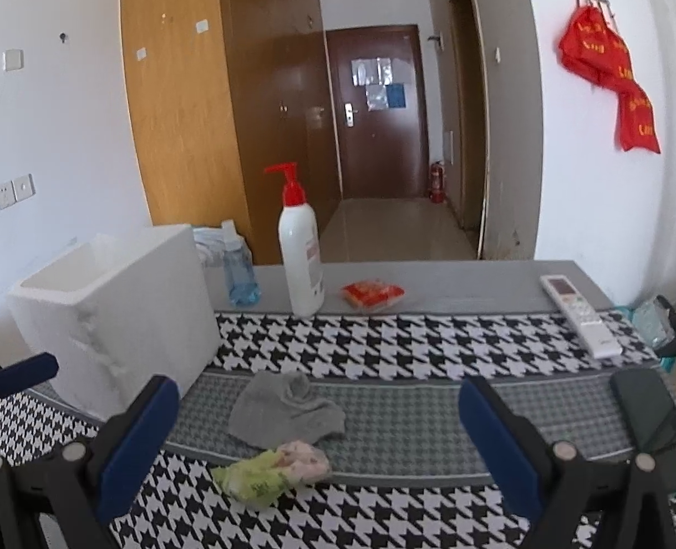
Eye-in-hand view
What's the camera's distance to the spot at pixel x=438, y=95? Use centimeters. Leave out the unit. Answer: 322.2
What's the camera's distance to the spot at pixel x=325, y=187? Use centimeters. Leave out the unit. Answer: 311.0
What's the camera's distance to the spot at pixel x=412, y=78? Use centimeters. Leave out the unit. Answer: 318.2
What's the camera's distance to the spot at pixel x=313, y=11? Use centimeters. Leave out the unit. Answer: 261.0
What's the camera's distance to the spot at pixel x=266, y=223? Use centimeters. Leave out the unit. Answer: 170.3
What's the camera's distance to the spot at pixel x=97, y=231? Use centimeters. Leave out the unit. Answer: 120.9
